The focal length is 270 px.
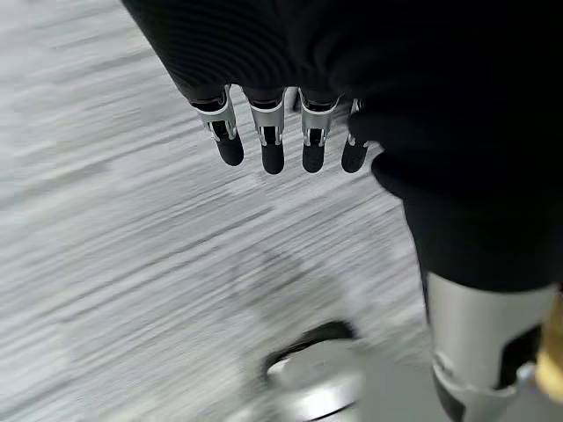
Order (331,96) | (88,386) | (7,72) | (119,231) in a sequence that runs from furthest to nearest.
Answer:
(7,72)
(119,231)
(88,386)
(331,96)

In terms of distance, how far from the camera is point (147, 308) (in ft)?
1.811

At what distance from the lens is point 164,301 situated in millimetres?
559

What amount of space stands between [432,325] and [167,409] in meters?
0.571

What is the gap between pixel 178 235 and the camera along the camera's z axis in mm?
612

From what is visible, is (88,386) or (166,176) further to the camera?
(166,176)

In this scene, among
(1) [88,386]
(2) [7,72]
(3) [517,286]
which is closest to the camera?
(3) [517,286]

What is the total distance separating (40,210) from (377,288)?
0.761 meters

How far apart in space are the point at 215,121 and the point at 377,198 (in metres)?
0.600

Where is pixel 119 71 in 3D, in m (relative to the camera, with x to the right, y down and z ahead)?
(-0.472, -0.437, 0.775)

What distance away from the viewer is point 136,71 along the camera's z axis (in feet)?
2.558

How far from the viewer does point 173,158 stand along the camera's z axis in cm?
68.1

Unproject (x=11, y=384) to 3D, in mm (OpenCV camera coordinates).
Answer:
(-497, 285, 488)

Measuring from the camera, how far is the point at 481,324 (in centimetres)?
6.9

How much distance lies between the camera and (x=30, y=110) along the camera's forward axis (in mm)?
706

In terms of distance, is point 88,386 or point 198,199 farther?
point 198,199

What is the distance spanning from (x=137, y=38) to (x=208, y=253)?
2.371ft

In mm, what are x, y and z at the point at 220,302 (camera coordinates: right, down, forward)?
(-138, 156, 566)

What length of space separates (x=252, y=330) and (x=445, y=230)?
0.542 meters

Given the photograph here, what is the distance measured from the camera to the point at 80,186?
63.6cm

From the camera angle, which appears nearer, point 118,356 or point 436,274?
point 436,274

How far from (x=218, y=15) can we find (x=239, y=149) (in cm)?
11.5

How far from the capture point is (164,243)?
603 millimetres
